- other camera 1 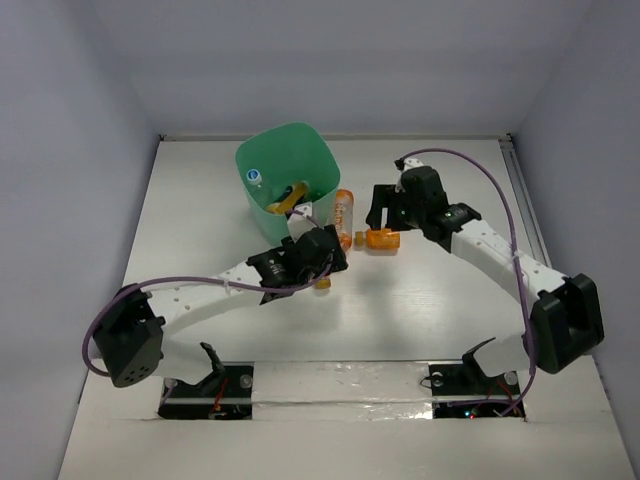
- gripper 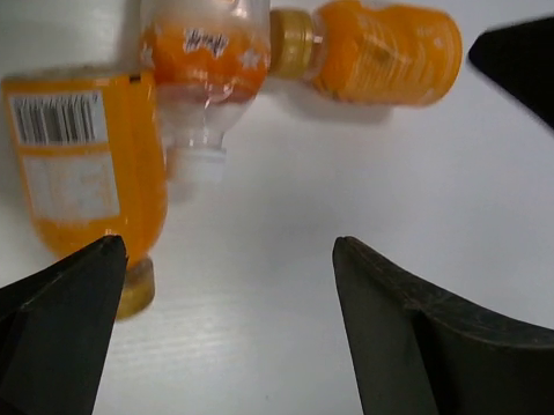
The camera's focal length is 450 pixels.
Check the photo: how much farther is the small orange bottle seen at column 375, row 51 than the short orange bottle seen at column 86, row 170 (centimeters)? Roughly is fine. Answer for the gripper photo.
8

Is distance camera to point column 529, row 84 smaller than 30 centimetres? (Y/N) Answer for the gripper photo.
Y.

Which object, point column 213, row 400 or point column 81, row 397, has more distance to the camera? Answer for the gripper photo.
point column 213, row 400

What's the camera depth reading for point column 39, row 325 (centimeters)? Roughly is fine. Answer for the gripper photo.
9

